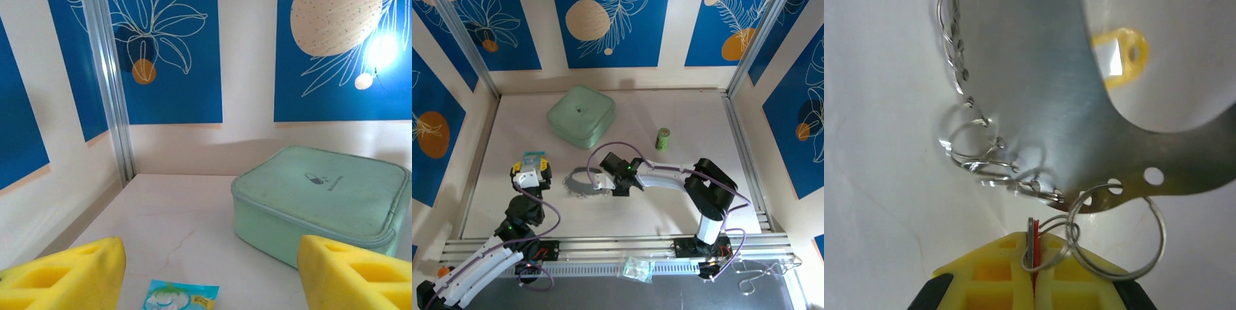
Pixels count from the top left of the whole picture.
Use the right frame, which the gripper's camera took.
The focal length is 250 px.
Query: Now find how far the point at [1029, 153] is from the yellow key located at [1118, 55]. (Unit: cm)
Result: Roughly 5.8 cm
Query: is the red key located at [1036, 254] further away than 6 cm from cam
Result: Yes
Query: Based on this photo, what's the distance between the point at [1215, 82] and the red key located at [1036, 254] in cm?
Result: Roughly 12.1 cm
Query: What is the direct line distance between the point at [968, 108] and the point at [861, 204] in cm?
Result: Roughly 5.5 cm
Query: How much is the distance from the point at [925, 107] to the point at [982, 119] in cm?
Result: Roughly 2.2 cm
